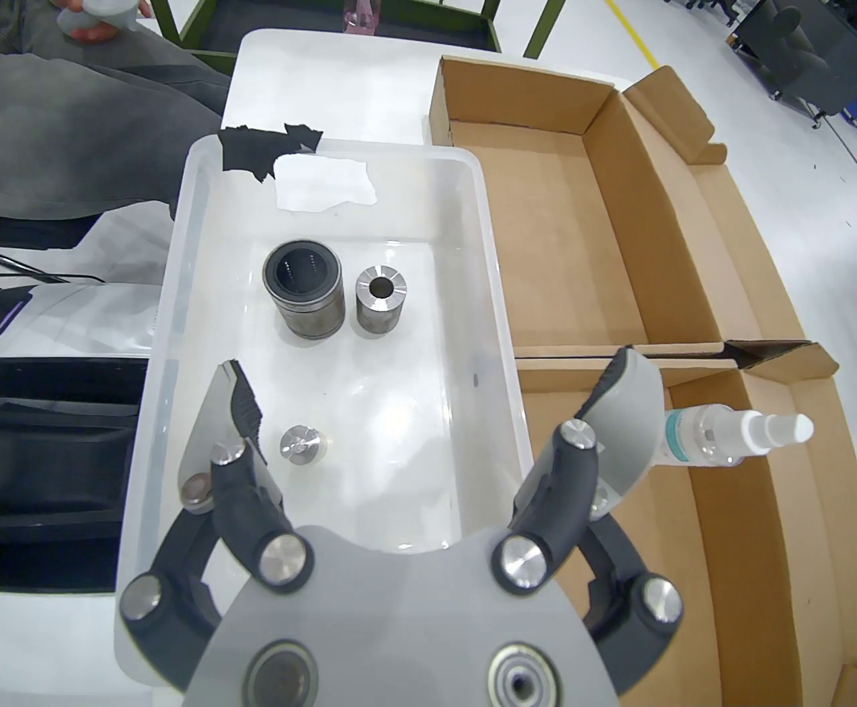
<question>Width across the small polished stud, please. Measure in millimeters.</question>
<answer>about 33 millimetres</answer>
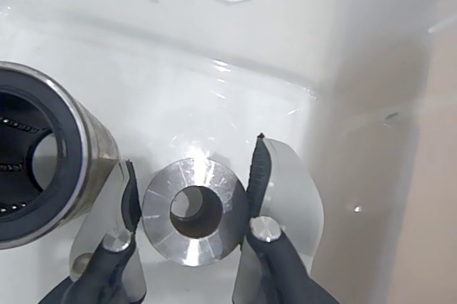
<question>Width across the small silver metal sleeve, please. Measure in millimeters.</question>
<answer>about 36 millimetres</answer>
